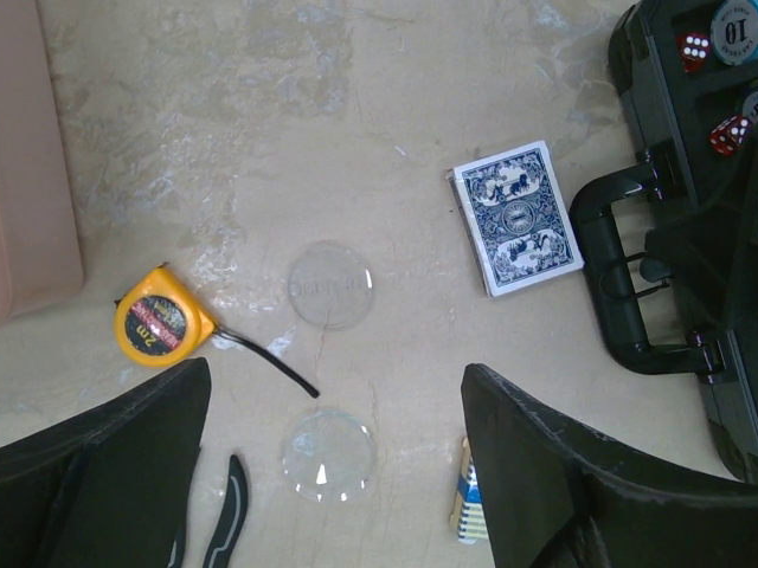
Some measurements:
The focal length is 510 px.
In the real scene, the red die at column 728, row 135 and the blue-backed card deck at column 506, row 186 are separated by 0.137 metres, point to point.
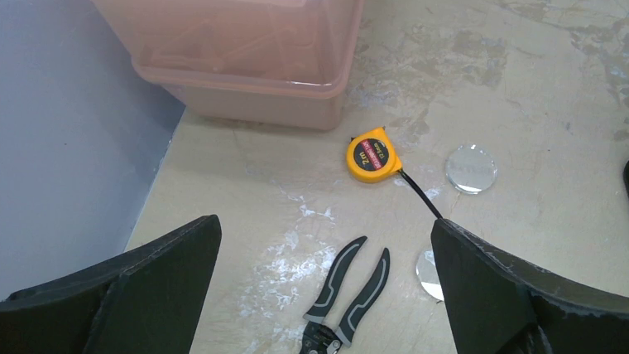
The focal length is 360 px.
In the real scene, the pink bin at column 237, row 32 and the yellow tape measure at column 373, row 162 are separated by 0.200 metres, point to point.
